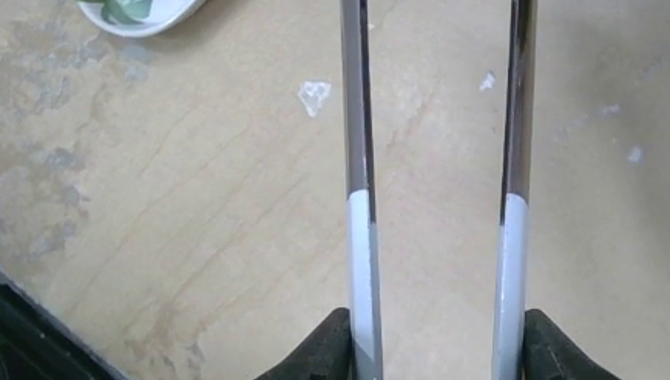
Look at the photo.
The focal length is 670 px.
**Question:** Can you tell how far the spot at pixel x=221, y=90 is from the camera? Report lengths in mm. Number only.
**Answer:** 353

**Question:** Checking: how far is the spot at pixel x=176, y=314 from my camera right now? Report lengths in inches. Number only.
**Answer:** 14.0

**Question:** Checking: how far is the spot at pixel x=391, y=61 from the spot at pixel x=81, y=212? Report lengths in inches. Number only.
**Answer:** 7.6

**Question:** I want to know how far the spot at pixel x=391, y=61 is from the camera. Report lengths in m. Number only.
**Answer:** 0.314

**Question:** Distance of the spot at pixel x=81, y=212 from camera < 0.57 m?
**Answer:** yes

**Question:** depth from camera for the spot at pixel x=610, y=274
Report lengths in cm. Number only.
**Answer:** 26.3

